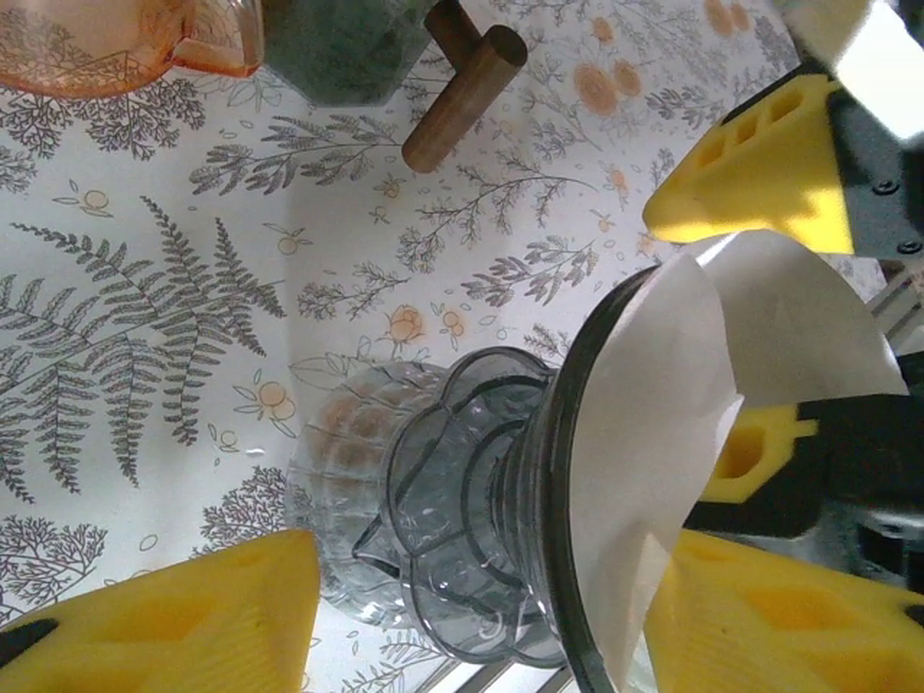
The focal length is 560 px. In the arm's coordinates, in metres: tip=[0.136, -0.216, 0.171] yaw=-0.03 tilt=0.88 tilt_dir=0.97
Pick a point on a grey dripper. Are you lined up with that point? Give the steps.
Grey dripper: at (462, 520)
Where the gripper would land, going straight down: (257, 521)
Gap right in the image ~ 0.034 m
Gap up in the image ~ 0.002 m
Image right, in the arm's axes = (cos(yaw), sin(yaw)) = (cos(-0.03), sin(-0.03)) = (1.000, -0.030)
Image up, in the arm's axes = (-sin(yaw), cos(yaw)) = (0.030, 1.000)
Move = gap right * image right + gap up * image up = 0.034 * (1.000, -0.030) + 0.002 * (0.030, 1.000) = (0.034, 0.001) m
New position = tip + move = (0.136, -0.216) + (0.034, 0.001) = (0.170, -0.215) m
Distance to move = sqrt(0.034**2 + 0.001**2) = 0.034 m
Lined up (within 0.02 m)? 0.034 >= 0.02, so no
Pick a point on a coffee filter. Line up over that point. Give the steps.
Coffee filter: at (765, 334)
Where the gripper would land, going straight down: (257, 521)
Gap right in the image ~ 0.067 m
Gap up in the image ~ 0.043 m
Image right, in the arm's axes = (cos(yaw), sin(yaw)) = (cos(-0.03), sin(-0.03)) = (1.000, -0.030)
Image up, in the arm's axes = (-sin(yaw), cos(yaw)) = (0.030, 1.000)
Move = gap right * image right + gap up * image up = 0.067 * (1.000, -0.030) + 0.043 * (0.030, 1.000) = (0.068, 0.041) m
New position = tip + move = (0.136, -0.216) + (0.068, 0.041) = (0.204, -0.175) m
Distance to move = sqrt(0.068**2 + 0.041**2) = 0.079 m
Already lined up (within 0.02 m)? 0.079 >= 0.02, so no
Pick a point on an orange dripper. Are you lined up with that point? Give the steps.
Orange dripper: at (101, 44)
Where the gripper would land, going straight down: (257, 521)
Gap right in the image ~ -0.078 m
Gap up in the image ~ 0.187 m
Image right, in the arm's axes = (cos(yaw), sin(yaw)) = (cos(-0.03), sin(-0.03)) = (1.000, -0.030)
Image up, in the arm's axes = (-sin(yaw), cos(yaw)) = (0.030, 1.000)
Move = gap right * image right + gap up * image up = -0.078 * (1.000, -0.030) + 0.187 * (0.030, 1.000) = (-0.072, 0.189) m
New position = tip + move = (0.136, -0.216) + (-0.072, 0.189) = (0.064, -0.027) m
Distance to move = sqrt((-0.072)**2 + 0.189**2) = 0.202 m
Lined up (within 0.02 m)? 0.202 >= 0.02, so no
